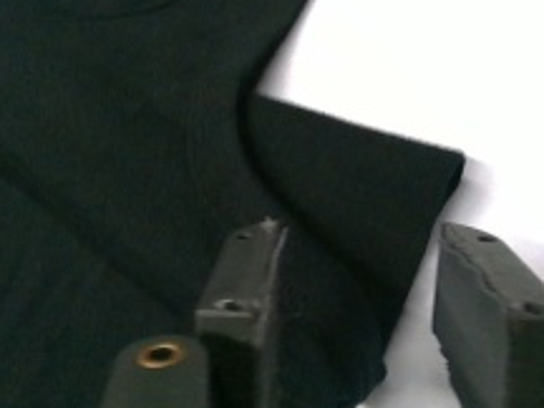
How far away from the viewer does the point at (449,207) sit? -> 0.138 m.
How far away from the viewer does the point at (517,18) sit? -> 0.153 m.
How far away from the viewer does the point at (452,34) sit? -> 0.161 m.
How far away from the viewer does the point at (366,36) sit? -> 0.176 m.
